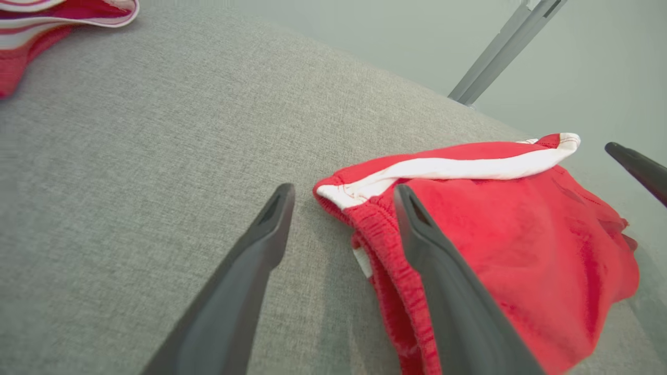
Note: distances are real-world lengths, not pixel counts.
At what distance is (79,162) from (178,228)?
0.07 metres

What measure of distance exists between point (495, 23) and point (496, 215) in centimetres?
52.5

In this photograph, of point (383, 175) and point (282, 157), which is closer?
point (383, 175)

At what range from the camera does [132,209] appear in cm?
12.5

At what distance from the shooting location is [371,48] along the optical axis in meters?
0.58

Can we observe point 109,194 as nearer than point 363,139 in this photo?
Yes

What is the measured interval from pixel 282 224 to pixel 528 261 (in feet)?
0.51

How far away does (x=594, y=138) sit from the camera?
65.5 cm

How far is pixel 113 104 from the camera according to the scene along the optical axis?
15.6 centimetres

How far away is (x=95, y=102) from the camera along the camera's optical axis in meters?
0.15

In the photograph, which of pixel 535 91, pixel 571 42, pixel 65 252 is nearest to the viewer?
pixel 65 252

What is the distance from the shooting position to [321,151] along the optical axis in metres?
0.19

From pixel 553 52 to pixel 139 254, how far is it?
76.8cm

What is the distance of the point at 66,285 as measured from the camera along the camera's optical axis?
10.1cm

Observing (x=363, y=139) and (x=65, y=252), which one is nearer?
(x=65, y=252)

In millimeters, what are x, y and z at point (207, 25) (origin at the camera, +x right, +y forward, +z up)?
(-120, 238, 147)

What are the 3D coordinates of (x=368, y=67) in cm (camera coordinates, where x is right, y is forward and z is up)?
(4.4, 30.9, 13.6)

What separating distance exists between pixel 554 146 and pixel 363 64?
9.29 inches

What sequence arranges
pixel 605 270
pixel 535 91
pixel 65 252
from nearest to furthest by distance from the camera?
pixel 65 252 < pixel 605 270 < pixel 535 91

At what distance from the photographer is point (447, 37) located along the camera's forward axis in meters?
0.54

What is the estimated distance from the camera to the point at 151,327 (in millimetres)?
103

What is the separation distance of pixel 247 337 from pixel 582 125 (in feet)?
2.96

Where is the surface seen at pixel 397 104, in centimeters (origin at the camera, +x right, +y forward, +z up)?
(6.8, 26.7, 7.9)
